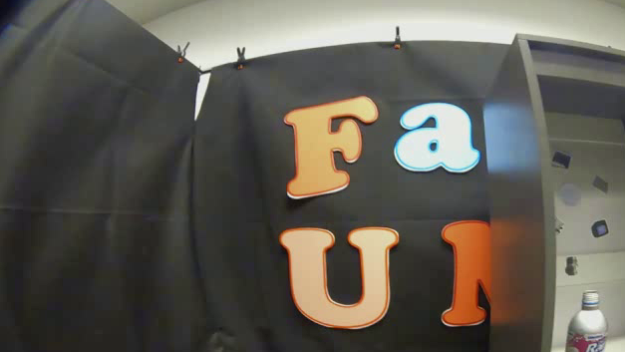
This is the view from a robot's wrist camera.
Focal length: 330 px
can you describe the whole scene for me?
Black fabric is hung up with small clips in front of a pale wall, and big colourful letter cutouts are displayed on it. On the right, a grey shelf unit or cabinet partly blocks the letters, with some small dark items on its inner surface and a bottle near the bottom.
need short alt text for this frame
Colourful letter cutouts on a black cloth backdrop
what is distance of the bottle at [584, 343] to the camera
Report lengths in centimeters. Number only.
25.9
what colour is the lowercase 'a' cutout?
It's pale blue, nearly white, with a brighter blue outline.
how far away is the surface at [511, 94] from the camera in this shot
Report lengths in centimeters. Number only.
42.7
